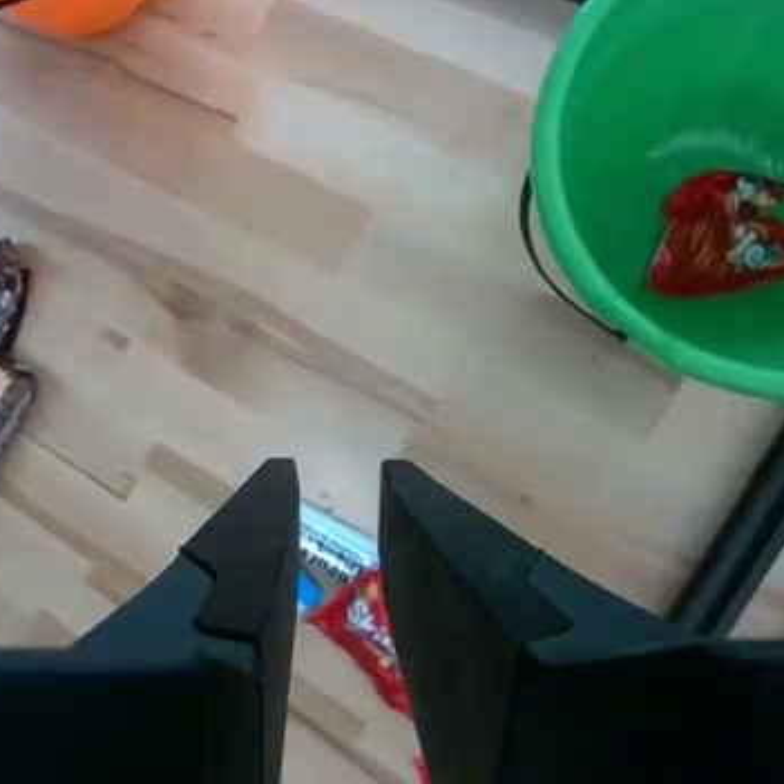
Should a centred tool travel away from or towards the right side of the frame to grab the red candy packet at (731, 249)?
Towards

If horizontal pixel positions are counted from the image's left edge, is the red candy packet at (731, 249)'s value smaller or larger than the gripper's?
Larger

